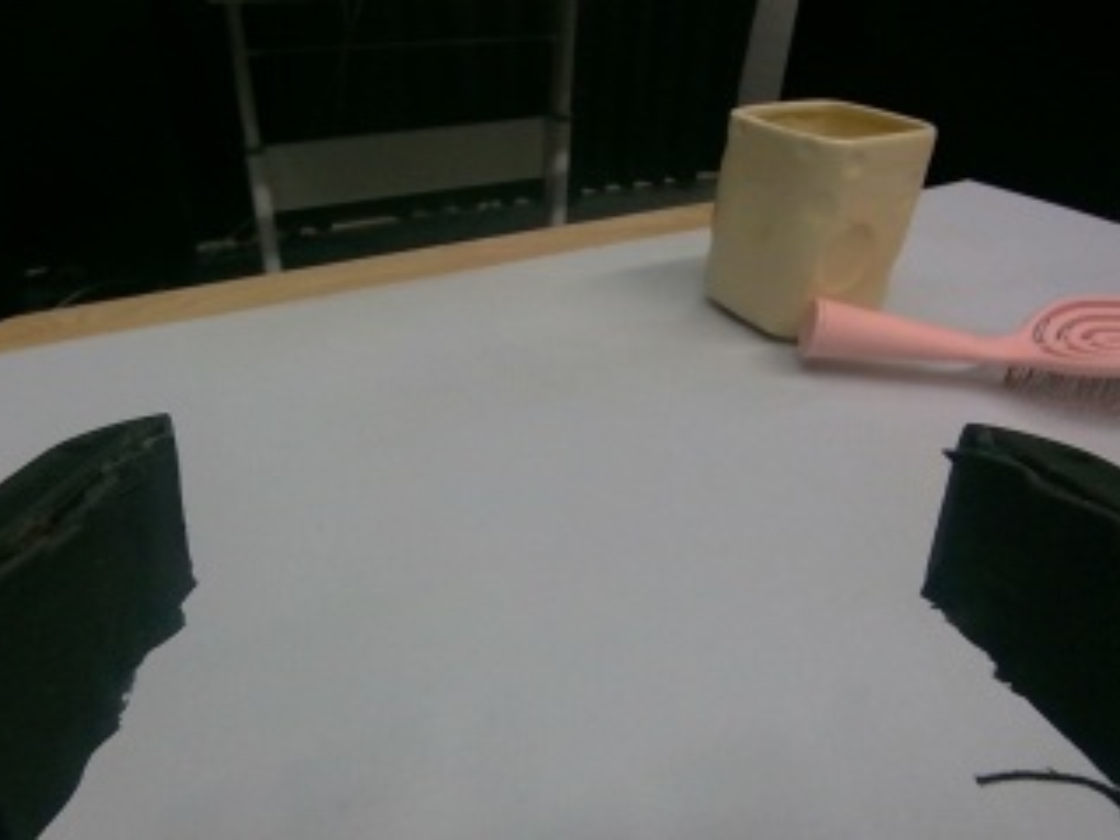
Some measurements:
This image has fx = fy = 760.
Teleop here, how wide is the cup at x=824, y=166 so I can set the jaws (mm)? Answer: It's about 97 mm across.
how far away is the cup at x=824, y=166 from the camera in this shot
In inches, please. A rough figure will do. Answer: Close to 14 in.
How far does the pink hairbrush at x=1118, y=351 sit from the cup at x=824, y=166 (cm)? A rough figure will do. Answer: I'd say 17 cm.
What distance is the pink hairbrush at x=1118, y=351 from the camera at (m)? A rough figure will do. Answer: Maybe 0.36 m.
